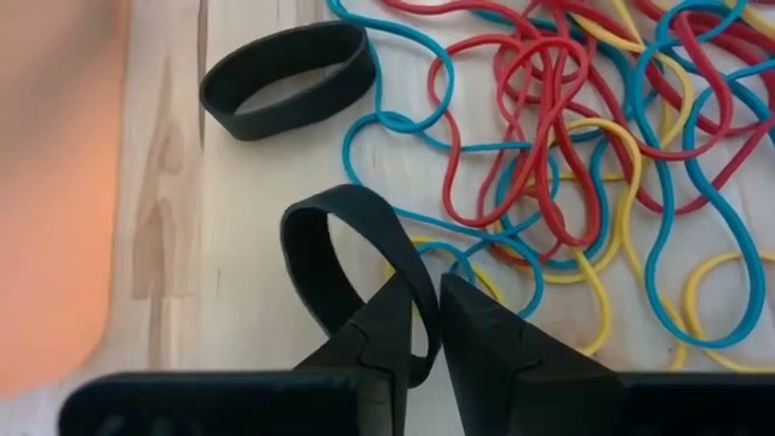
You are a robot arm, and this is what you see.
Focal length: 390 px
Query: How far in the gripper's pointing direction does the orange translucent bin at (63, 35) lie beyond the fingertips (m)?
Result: Around 0.063 m forward.
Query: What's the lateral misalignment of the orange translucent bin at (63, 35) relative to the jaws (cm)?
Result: For the orange translucent bin at (63, 35): 13.2 cm to the left.
